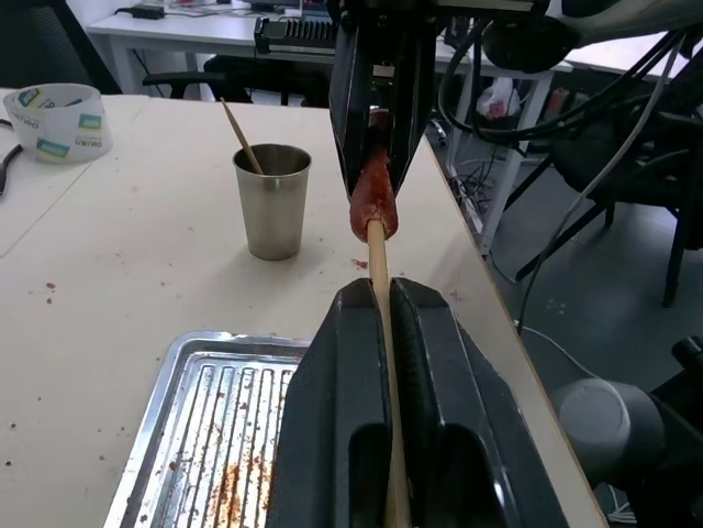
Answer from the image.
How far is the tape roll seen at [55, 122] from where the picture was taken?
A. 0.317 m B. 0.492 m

B.

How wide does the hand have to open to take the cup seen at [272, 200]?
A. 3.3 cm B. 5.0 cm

B.

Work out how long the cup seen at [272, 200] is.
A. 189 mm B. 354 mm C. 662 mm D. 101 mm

D.

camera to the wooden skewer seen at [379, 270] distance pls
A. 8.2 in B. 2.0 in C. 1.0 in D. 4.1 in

D.

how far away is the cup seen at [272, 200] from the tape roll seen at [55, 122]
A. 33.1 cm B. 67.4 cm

A.

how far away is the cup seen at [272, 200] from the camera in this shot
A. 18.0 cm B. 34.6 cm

B.

